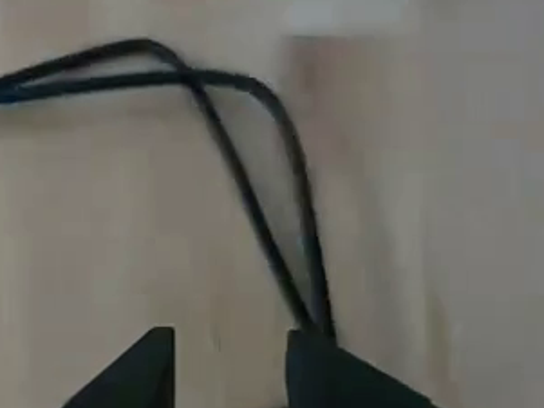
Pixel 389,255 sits 17.4 cm from the camera.
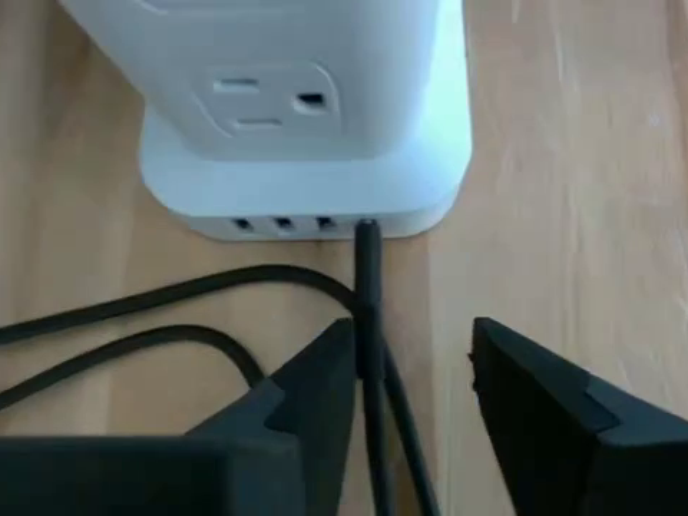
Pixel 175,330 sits 12.8 cm from the camera.
